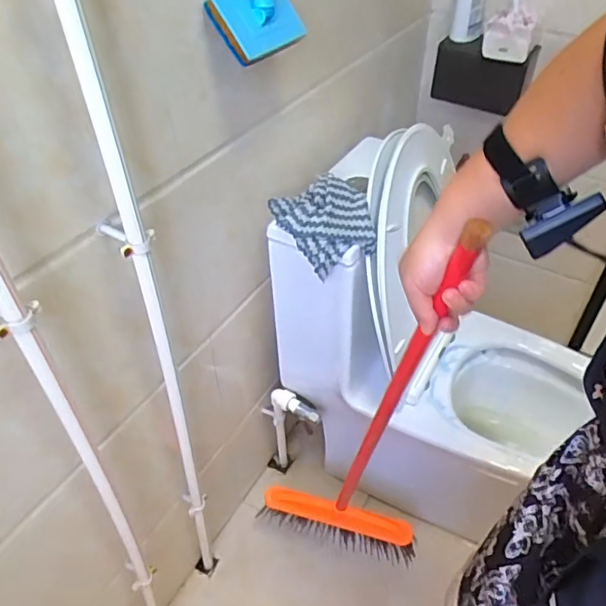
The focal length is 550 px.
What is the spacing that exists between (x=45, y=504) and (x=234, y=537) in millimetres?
603

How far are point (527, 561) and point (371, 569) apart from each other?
0.799m

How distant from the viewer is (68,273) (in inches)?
24.82

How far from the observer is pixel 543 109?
403 mm

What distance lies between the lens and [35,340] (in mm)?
543

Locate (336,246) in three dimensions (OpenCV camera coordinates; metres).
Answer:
(0.051, -0.084, 0.819)

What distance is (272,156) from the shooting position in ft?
3.074

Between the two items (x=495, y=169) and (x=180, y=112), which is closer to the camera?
(x=495, y=169)

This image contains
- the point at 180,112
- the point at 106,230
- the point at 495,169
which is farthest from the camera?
the point at 180,112

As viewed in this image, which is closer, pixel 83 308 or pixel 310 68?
pixel 83 308

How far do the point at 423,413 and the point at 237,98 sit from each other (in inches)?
24.93

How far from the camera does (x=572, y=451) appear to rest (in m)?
0.421

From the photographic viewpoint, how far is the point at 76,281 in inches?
25.35

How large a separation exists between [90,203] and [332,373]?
1.984 feet

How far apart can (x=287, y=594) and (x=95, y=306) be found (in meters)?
0.803

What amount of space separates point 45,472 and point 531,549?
22.83 inches

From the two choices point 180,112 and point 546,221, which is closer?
point 546,221

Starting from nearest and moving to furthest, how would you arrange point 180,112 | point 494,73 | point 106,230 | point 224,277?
point 106,230 < point 180,112 < point 224,277 < point 494,73

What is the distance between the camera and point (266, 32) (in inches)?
27.30

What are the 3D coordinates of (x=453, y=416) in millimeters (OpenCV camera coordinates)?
(287, 216, 1020)

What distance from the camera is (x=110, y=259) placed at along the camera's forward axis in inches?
26.36

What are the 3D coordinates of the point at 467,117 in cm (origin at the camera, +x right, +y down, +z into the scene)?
(39.9, -44.9, 130.5)

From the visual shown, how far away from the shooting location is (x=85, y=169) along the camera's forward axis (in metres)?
0.602
